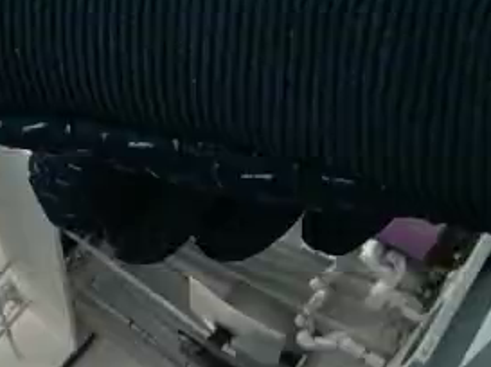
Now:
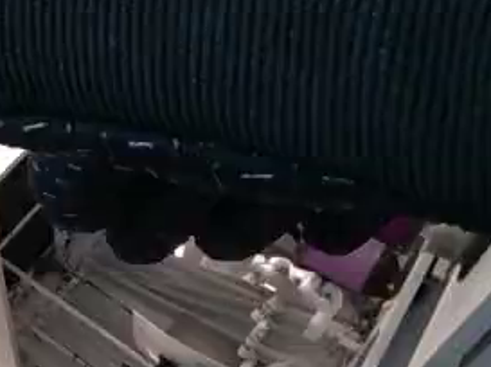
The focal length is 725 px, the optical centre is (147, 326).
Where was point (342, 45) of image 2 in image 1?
on the gripper
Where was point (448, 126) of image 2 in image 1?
on the gripper
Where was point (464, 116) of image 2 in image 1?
on the gripper
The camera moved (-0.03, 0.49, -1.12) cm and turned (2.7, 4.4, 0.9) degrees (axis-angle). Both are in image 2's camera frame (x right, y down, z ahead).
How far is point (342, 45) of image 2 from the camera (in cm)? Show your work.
Match in image 1: it moves with the camera, so can't triangulate
Estimated depth ~ 6.5 cm
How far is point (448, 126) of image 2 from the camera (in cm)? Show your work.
Match in image 1: it moves with the camera, so can't triangulate
Estimated depth ~ 6.3 cm
